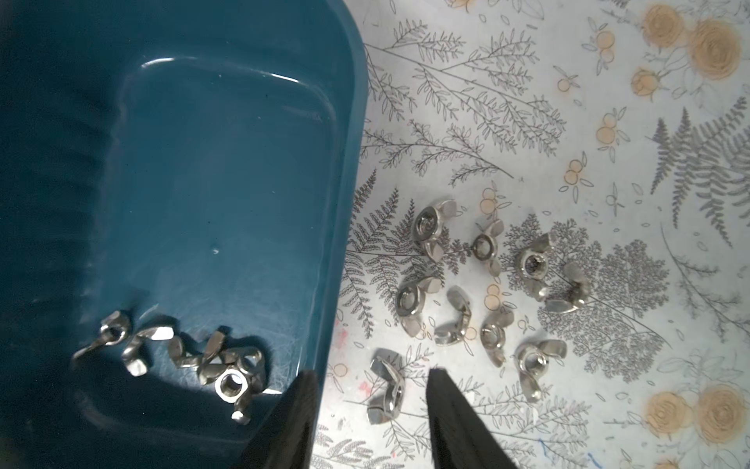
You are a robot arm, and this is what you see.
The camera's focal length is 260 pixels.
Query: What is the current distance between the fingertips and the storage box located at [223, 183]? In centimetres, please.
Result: Close to 14.0 centimetres.
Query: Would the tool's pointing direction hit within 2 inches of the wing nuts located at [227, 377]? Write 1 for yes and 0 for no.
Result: 0
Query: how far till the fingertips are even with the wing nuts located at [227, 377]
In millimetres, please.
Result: Still 45 millimetres.
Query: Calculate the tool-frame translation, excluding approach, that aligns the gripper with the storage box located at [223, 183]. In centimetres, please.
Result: You'd move 9.3 centimetres left and 4.2 centimetres up.
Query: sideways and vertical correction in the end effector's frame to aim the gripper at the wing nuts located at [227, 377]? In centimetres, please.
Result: The gripper should go 8.9 centimetres left and 5.7 centimetres down.
